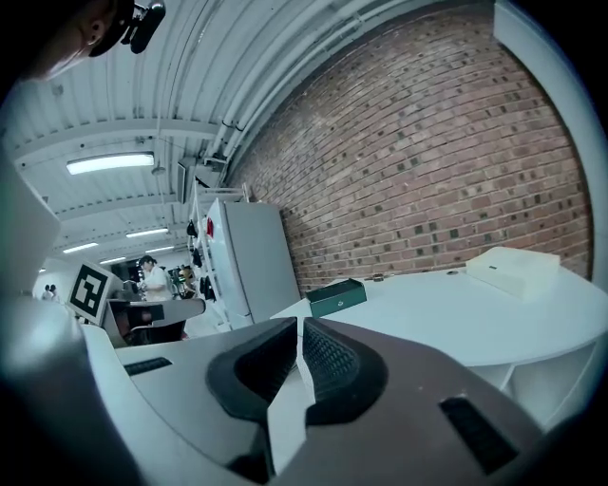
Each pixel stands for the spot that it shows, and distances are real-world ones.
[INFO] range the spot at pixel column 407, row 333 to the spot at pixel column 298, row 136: 145.2 centimetres
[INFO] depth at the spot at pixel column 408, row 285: 58.1 centimetres
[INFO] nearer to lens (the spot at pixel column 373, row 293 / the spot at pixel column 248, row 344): the spot at pixel column 248, row 344
